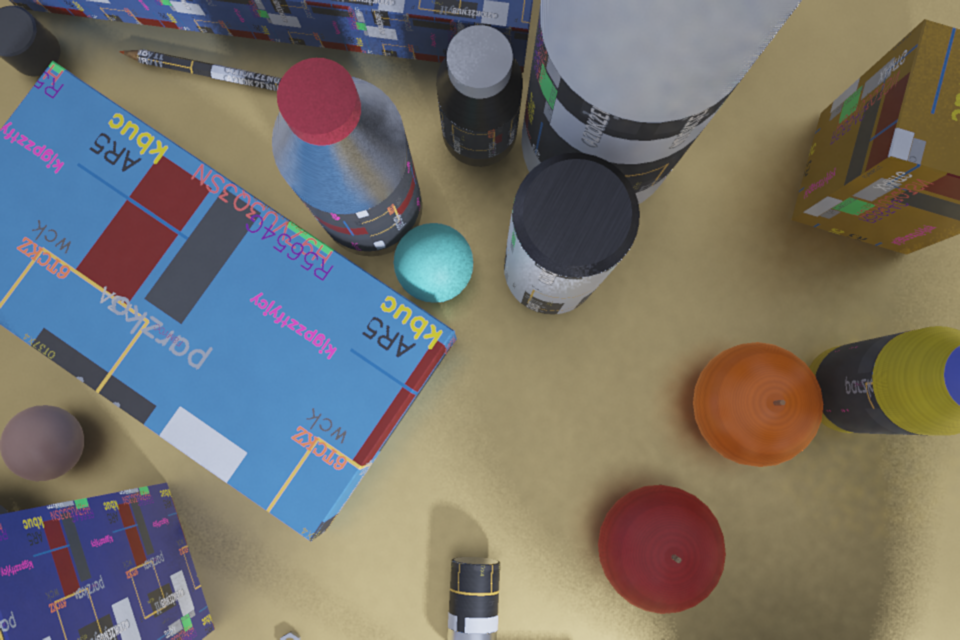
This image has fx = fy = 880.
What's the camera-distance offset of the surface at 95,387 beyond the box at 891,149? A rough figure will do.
~2 inches
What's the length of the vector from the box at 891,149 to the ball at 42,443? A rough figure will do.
~17 inches
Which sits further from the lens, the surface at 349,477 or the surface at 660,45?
the surface at 349,477
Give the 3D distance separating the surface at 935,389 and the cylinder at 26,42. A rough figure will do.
~19 inches
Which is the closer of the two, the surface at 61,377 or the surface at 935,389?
the surface at 935,389
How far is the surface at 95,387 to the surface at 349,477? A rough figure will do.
~5 inches
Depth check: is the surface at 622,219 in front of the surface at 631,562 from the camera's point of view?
yep
